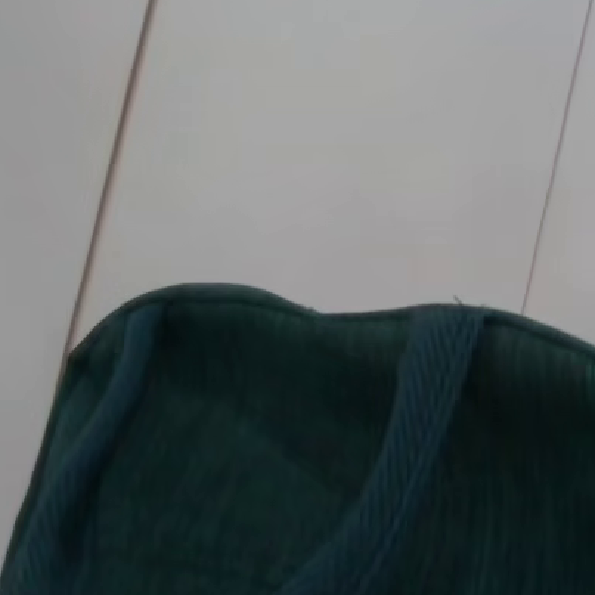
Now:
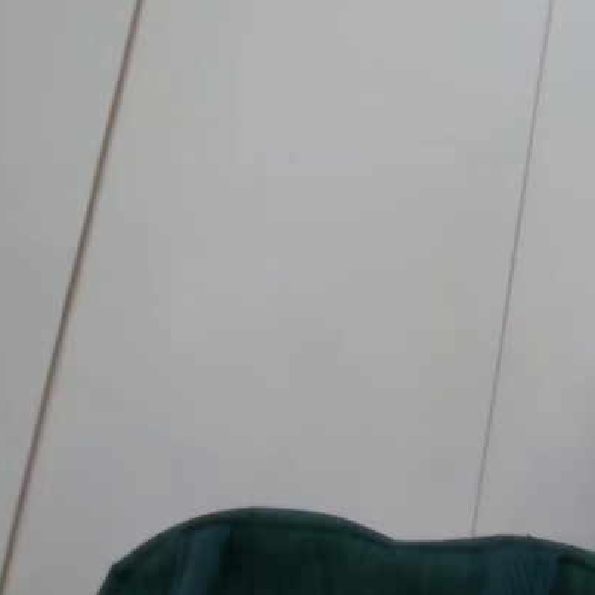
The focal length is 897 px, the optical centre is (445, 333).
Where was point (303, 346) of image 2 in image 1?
[355, 180]
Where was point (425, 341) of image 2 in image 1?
[476, 187]
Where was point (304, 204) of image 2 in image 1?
[362, 34]
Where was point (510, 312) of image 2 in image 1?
[563, 165]
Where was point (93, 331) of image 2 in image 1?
[154, 145]
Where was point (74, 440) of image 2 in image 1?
[136, 251]
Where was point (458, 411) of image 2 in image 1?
[504, 260]
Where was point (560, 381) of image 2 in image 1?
out of view
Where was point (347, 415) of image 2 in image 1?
[396, 254]
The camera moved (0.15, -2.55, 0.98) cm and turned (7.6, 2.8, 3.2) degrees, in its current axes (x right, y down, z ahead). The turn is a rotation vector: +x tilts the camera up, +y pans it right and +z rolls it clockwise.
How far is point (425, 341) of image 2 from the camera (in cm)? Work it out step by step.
Same point in image 1: (476, 187)
Lens distortion: small
Without the rotation = (476, 187) rotated by (-7.6, -2.8, -3.2) degrees = (427, 307)
Parallax in y = 307 - 341 = -34 px
Pixels from centre = 307 - 333 = -26 px
Depth = (focal length × move down - pixels from centre × move ahead) / parallax = (897 × (-2.55) - (-26) × 0.98) / (-34) = (-2287.35 - (-25.48)) / (-34) = -2261.87 / (-34) = 66.5 cm
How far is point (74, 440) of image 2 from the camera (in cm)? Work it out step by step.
Same point in image 1: (136, 251)
Lens distortion: small
Without the rotation = (136, 251) rotated by (-7.6, -2.8, -3.2) degrees = (86, 389)
Parallax in y = 389 - 440 = -51 px
Pixels from centre = 389 - 333 = 56 px
Depth = (focal length × move down - pixels from centre × move ahead) / parallax = (897 × (-2.55) - 56 × 0.98) / (-51) = (-2287.35 - 54.88) / (-51) = -2342.23 / (-51) = 45.9 cm
